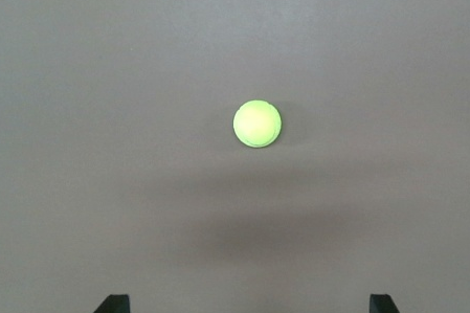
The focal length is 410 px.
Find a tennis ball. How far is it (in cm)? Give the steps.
Pixel: (259, 124)
Edges: (232, 124), (282, 124)
Size in the image = 282 - 232 = 50 px
Physical size ~ 6.8 cm
Depth = focal length * physical size / size in the image = 410 * 6.8 / 50 = 55.8 cm
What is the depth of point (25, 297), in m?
0.644
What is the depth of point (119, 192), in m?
0.614
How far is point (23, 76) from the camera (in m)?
0.582
